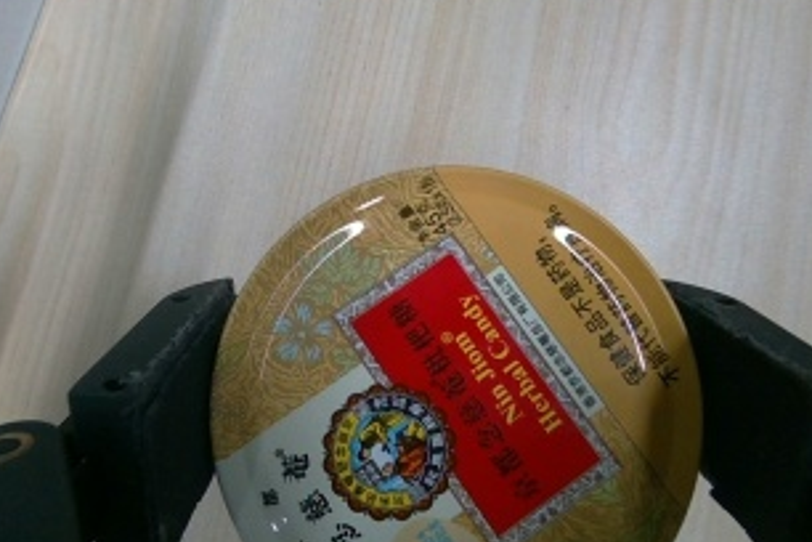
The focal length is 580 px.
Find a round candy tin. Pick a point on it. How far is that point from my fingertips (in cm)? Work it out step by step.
Where the fingertips would meet: at (442, 317), depth: about 11.4 cm
Round candy tin: at (457, 421), depth: about 7.7 cm
Forward = object depth - fingertip depth = 7.7 - 11.4 = -3.7 cm
Right of the fingertips: about -0.1 cm
Down from the fingertips: about 1.2 cm
Total distance = sqrt(forward^2 + right^2 + down^2) = sqrt((-3.7)^2 + (-0.1)^2 + 1.2^2) = 3.9 cm
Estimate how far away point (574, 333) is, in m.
0.08
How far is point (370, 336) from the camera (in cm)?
7.8
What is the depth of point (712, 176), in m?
0.15
